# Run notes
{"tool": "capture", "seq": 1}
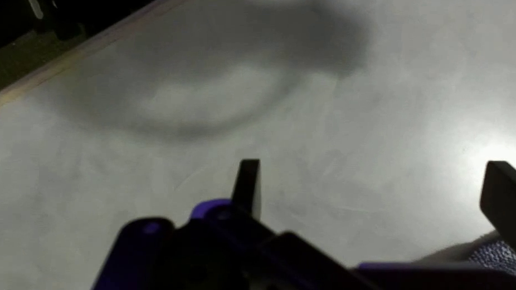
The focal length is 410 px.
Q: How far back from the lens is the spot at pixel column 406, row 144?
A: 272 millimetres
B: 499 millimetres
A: A
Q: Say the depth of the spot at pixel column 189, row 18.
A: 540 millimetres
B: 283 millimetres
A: B
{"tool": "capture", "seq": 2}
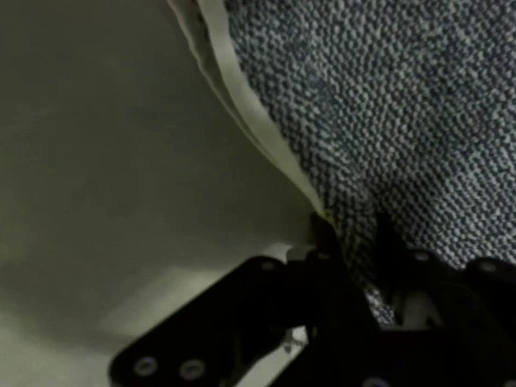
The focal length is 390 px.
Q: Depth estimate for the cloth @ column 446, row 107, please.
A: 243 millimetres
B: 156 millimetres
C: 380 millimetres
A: B
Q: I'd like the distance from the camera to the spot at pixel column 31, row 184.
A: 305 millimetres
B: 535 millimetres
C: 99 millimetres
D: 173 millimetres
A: D
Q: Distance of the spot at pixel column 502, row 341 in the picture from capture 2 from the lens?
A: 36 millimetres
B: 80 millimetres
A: B
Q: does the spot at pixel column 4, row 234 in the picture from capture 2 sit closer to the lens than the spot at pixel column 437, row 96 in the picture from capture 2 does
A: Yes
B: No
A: B
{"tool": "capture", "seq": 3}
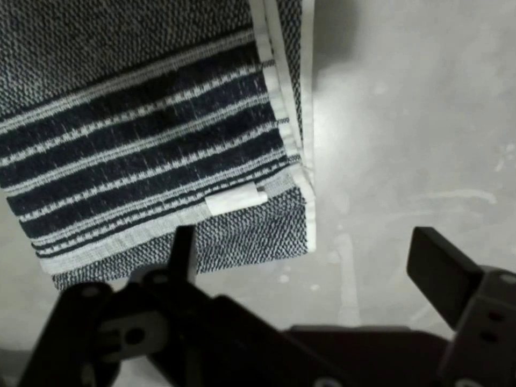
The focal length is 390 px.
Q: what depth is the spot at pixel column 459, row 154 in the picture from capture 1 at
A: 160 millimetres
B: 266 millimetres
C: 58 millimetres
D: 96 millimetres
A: B
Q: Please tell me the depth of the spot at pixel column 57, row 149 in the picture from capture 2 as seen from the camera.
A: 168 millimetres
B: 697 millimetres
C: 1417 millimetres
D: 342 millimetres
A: A
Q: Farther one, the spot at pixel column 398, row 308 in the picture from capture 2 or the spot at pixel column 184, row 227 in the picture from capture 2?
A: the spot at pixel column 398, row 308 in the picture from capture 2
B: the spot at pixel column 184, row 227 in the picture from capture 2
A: B
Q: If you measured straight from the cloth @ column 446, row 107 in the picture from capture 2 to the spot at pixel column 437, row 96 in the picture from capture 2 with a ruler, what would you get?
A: 6 millimetres.
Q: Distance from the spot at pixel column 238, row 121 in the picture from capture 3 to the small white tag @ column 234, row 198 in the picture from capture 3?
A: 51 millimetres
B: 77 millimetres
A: A
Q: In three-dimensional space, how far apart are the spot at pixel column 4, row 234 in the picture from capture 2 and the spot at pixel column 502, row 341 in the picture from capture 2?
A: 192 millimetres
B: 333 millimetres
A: A
